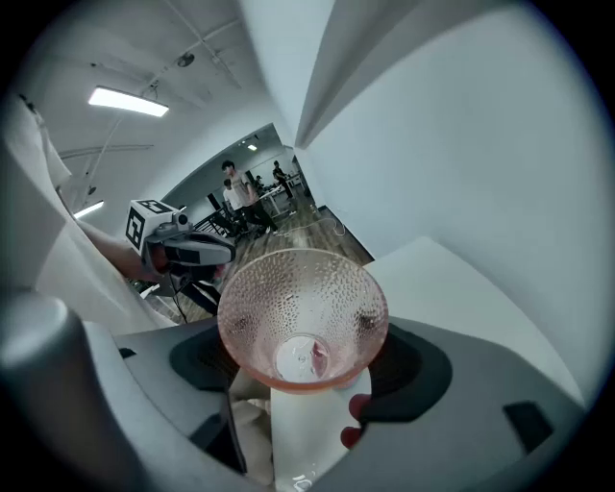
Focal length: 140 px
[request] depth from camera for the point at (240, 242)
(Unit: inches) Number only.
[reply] 158.4
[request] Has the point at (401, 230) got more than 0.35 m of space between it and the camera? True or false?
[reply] True
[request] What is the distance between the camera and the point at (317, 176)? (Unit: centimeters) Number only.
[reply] 265.4
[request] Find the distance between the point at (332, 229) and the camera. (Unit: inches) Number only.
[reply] 96.3
